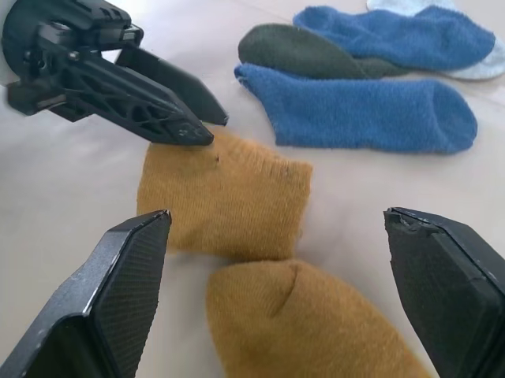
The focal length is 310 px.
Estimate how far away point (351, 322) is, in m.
0.11
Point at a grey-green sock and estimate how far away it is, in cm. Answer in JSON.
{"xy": [289, 49], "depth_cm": 25.3}
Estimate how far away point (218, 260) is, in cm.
15.8
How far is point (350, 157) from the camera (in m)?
0.21
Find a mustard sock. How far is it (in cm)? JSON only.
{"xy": [235, 197], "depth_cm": 15.2}
